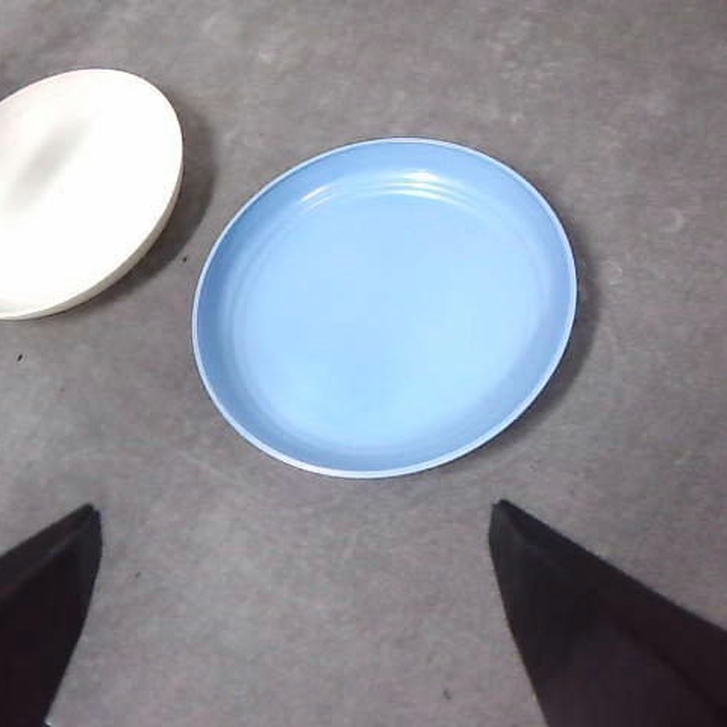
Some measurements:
Q1. i need the depth for the white plate seen at <56, 190>
(Unit: millimeters) Roughly is fine.
A1. Approx. 480 mm.

Q2. What distance separates the blue plate seen at <385, 306> from the camera, in millimeters? Roughly is fine.
A2. Approx. 374 mm.

Q3. Grasp planning: width of the blue plate seen at <385, 306>, in millimeters? Roughly is fine.
A3. Approx. 197 mm.

Q4. Work out how far the white plate seen at <56, 190> is from the blue plate seen at <385, 306>. (Unit: millimeters) Roughly is fine.
A4. Approx. 257 mm.

